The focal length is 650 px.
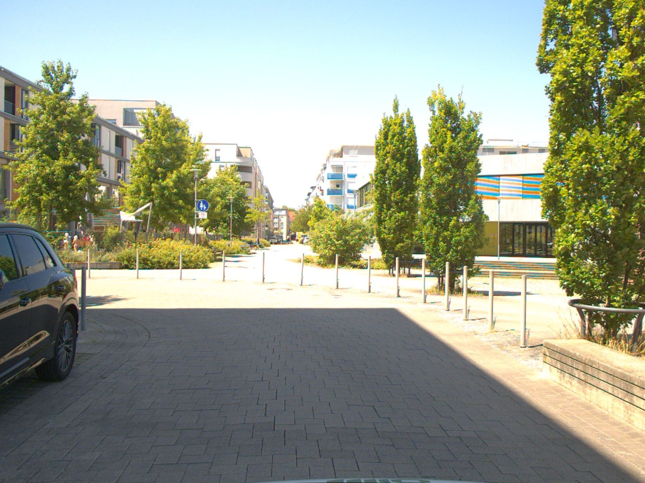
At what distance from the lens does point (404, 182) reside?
26285mm

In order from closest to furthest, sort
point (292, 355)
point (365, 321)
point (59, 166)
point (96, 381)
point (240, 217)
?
point (96, 381)
point (292, 355)
point (365, 321)
point (59, 166)
point (240, 217)

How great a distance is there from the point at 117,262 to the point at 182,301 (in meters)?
13.5

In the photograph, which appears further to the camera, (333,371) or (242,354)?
(242,354)

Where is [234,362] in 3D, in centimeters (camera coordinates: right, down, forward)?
(-106, 140, 789)

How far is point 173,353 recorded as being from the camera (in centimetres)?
839

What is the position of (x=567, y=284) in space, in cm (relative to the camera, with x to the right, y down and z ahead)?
(345, 58, 906)

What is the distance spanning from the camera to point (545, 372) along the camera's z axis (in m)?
7.57

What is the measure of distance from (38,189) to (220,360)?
24.8 m

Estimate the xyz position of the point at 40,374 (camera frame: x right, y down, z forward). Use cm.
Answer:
(-289, 130, 679)

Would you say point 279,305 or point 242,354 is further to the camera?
point 279,305

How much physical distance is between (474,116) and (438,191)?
2167mm

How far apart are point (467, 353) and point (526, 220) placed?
156ft

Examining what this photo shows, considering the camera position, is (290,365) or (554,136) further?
(554,136)

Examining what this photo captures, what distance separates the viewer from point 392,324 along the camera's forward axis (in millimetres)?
11447

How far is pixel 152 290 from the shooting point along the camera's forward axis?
18.5 metres

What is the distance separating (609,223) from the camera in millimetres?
8333

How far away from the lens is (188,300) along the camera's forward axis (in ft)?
52.2

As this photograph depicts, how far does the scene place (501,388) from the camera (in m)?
6.73

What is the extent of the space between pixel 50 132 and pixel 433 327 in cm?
2479

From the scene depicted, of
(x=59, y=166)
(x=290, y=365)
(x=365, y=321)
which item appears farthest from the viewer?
(x=59, y=166)

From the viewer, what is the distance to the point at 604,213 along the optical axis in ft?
27.2

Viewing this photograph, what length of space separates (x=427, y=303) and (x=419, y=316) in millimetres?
2305
